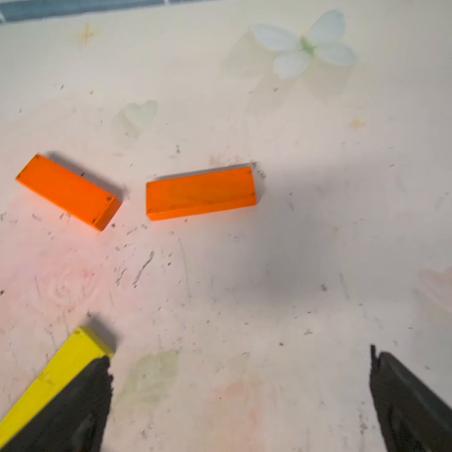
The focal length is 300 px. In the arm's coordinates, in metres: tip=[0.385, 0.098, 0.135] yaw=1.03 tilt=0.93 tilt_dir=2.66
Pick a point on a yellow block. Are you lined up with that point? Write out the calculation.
Yellow block: at (44, 389)
Going straight down, the gripper lands at: (248, 362)
Gap right in the picture ≈ -0.135 m
Gap up in the picture ≈ -0.017 m
Picture right, in the arm's axes = (cos(yaw), sin(yaw)) = (cos(1.03), sin(1.03)) = (0.515, 0.857)
Picture up, in the arm's axes = (-sin(yaw), cos(yaw)) = (-0.857, 0.515)
Move = gap right × picture right + gap up × picture up = -0.135 × (0.515, 0.857) + (-0.017) × (-0.857, 0.515) = (-0.055, -0.124) m
Target = tip + move = (0.385, 0.098) + (-0.055, -0.124) = (0.330, -0.026) m
Length of the move = √((-0.055)² + (-0.124)²) = 0.136 m
Lined up (within 0.02 m)? 0.136 ≥ 0.02, so no
